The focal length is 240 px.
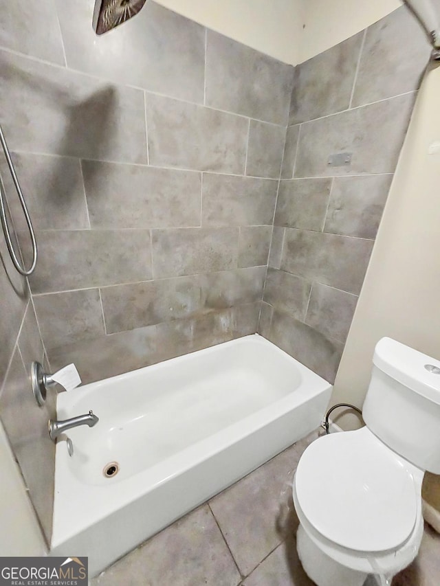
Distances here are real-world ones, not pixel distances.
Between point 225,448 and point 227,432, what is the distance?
7 cm

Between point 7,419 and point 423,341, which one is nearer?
point 7,419

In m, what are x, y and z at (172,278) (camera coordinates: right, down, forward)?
(-0.28, -0.09, 1.42)

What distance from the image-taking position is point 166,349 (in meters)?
1.57

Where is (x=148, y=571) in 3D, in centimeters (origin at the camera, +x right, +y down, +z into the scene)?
(-28, 109, 93)

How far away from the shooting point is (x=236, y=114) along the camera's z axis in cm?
129

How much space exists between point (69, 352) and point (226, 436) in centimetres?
91

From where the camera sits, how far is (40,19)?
826 millimetres

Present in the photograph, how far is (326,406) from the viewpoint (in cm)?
152

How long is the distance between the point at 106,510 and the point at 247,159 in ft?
5.73

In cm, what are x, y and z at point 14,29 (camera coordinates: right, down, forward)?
(-70, -89, 80)

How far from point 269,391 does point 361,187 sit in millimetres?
1412

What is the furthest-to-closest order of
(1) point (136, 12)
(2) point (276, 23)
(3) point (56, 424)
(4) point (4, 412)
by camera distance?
(2) point (276, 23) → (3) point (56, 424) → (1) point (136, 12) → (4) point (4, 412)

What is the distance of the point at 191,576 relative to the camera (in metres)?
0.92

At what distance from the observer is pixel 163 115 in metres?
1.12

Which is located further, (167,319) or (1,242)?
(167,319)

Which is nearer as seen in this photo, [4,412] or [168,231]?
[4,412]

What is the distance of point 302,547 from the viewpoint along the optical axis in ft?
3.05

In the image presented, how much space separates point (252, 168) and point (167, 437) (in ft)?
5.55

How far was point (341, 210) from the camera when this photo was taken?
126cm

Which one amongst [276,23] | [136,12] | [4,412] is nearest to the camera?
[4,412]

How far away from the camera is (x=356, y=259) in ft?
4.07

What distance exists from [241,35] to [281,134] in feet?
1.64
